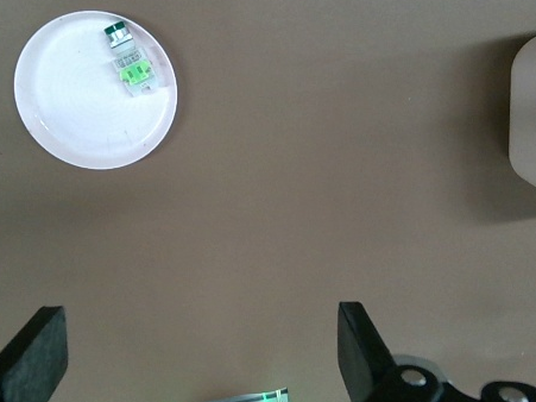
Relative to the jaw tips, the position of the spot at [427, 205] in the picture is higher.
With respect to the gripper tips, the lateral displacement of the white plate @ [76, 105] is 0.18 m to the left.
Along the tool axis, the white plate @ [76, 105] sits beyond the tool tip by 0.39 m.
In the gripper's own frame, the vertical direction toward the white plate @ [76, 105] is up.
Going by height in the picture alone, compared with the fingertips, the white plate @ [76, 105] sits higher.
